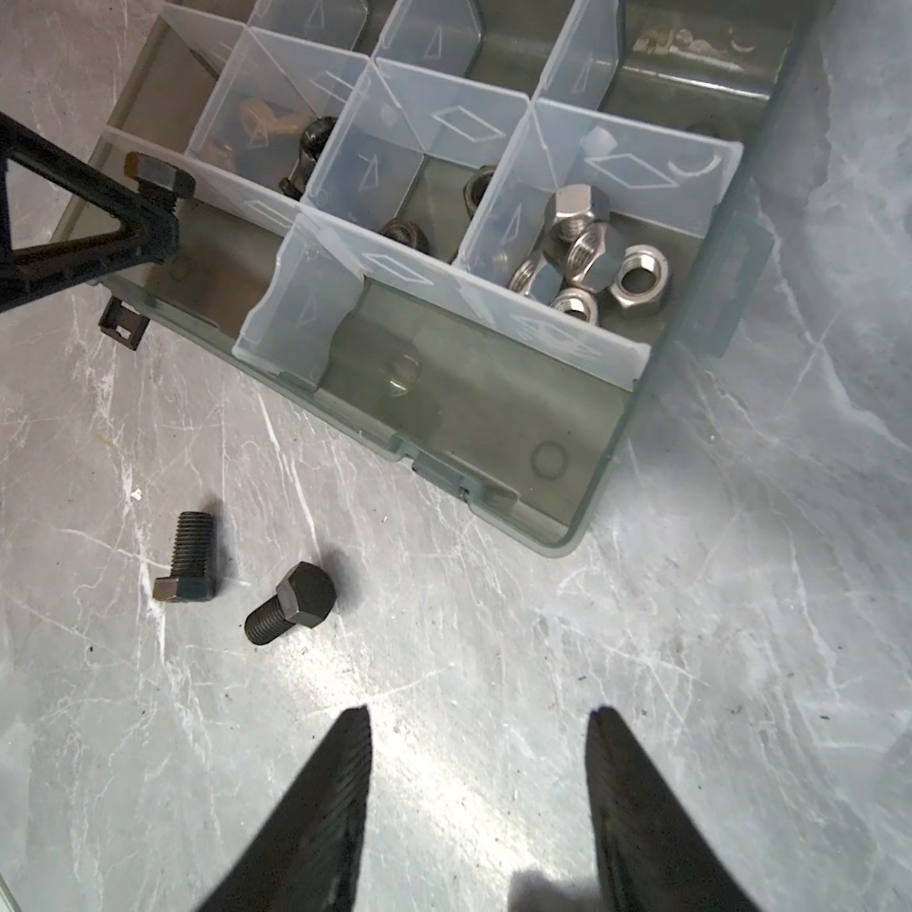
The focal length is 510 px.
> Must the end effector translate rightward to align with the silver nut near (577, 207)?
Yes.
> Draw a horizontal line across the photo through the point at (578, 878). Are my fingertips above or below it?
Above.
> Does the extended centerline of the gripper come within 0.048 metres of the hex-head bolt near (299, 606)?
No.
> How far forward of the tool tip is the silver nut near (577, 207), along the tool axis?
Approximately 157 millimetres.
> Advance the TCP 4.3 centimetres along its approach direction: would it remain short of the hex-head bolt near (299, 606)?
Yes.
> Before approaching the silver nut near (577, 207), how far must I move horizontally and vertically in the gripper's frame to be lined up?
42 millimetres to the right, then 74 millimetres up.
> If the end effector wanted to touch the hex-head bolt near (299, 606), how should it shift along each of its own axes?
73 millimetres to the left, then 68 millimetres down, then 103 millimetres forward.
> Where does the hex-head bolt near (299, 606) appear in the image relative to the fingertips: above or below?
Above.
